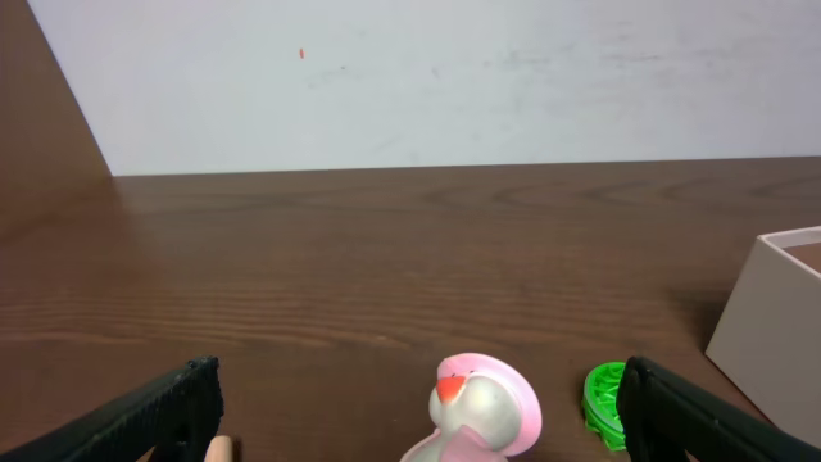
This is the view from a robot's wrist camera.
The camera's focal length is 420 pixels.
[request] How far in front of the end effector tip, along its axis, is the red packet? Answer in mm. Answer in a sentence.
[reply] I can't see the red packet here.
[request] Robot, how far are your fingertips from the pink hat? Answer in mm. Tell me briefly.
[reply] 164 millimeters, roughly.
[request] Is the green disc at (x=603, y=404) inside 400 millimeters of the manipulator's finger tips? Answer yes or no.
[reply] yes
